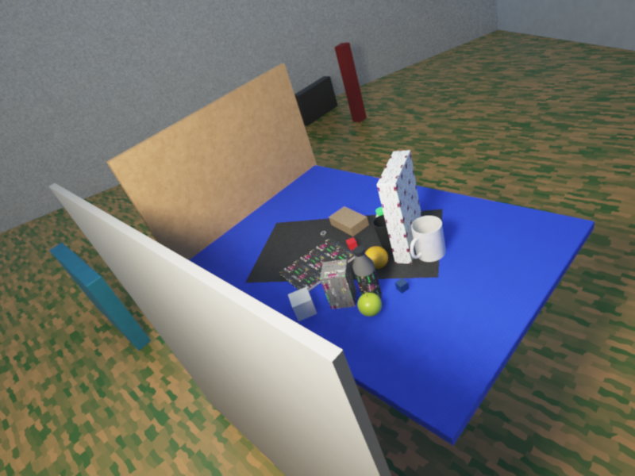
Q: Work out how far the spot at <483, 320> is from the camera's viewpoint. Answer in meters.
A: roughly 1.1 m
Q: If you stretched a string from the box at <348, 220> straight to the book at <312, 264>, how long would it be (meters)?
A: roughly 0.2 m
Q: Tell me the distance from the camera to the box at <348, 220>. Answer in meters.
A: roughly 1.5 m
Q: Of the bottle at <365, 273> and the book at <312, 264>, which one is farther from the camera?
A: the book
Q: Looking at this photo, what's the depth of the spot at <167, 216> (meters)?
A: roughly 1.6 m
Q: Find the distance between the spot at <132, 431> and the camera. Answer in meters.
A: roughly 2.0 m
